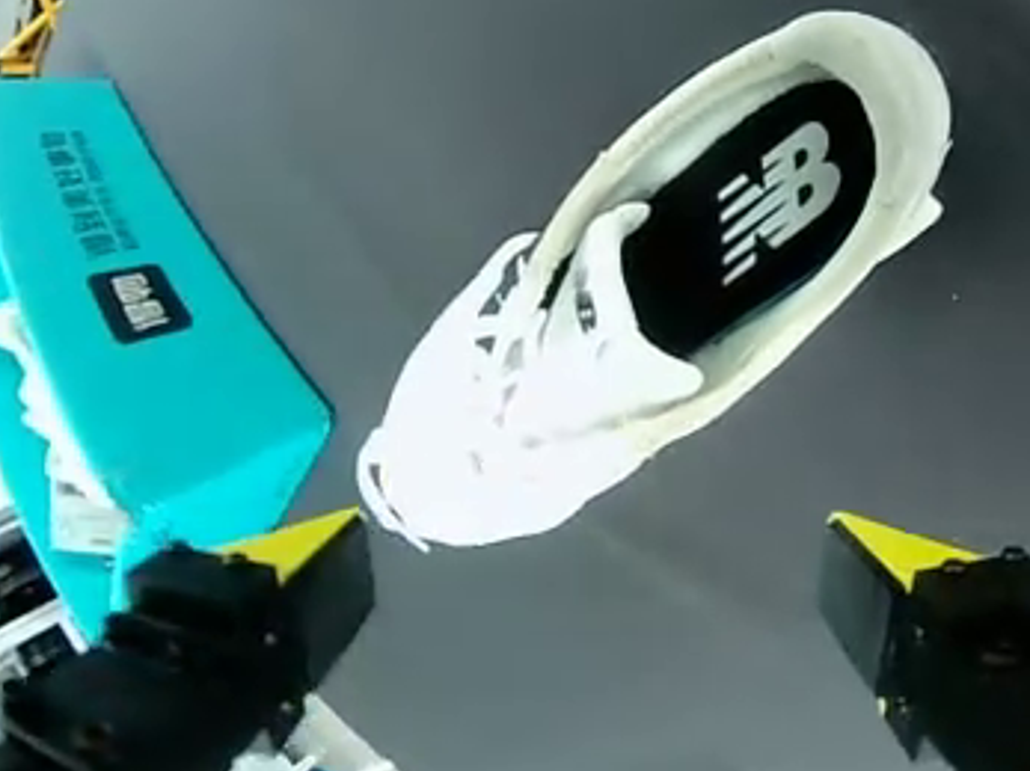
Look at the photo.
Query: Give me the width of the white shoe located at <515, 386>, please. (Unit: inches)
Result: Looks like 3.0 inches.
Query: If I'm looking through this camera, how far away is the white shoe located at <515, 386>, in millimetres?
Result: 205 millimetres.
